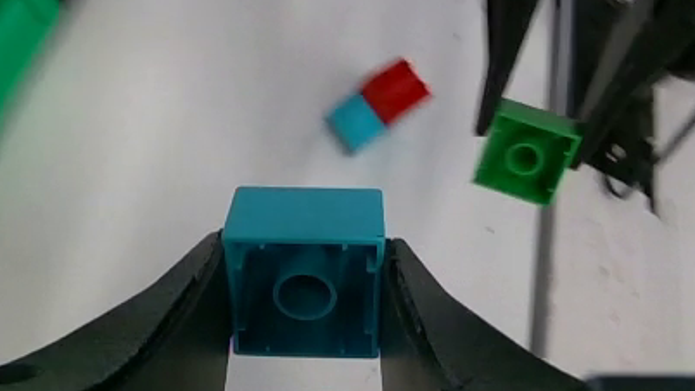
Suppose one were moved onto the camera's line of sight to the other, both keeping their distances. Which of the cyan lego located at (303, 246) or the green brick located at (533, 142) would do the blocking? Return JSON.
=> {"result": "the cyan lego"}
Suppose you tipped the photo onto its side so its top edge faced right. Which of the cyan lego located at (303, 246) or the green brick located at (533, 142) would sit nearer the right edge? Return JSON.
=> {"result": "the green brick"}
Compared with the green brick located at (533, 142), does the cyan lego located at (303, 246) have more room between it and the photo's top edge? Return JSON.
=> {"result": "yes"}
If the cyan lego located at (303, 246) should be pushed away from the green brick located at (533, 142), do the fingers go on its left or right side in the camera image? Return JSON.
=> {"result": "right"}
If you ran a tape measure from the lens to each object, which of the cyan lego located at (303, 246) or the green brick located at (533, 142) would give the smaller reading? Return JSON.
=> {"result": "the cyan lego"}
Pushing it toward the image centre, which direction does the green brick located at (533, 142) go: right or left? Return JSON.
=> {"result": "left"}
